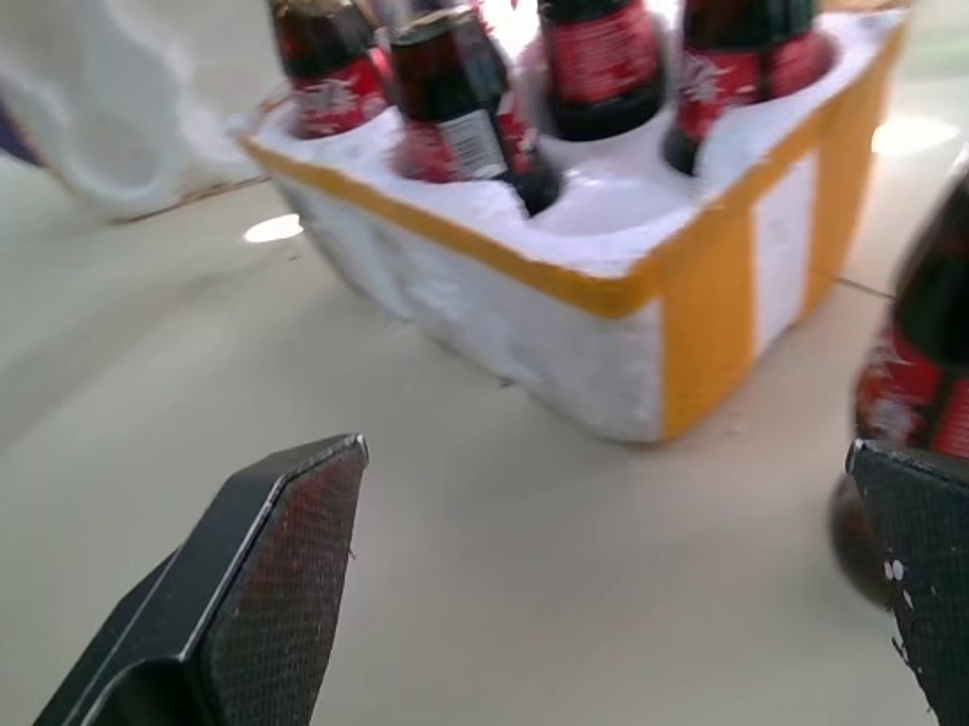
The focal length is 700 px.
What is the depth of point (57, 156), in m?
0.486
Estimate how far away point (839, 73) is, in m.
0.240
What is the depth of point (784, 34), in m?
0.235
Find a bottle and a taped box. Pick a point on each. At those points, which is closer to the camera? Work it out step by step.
Bottle: pixel (469, 131), depth: about 26.2 cm
Taped box: pixel (630, 304), depth: about 20.6 cm
Compare the depths: 20.6 < 26.2
Closer: taped box
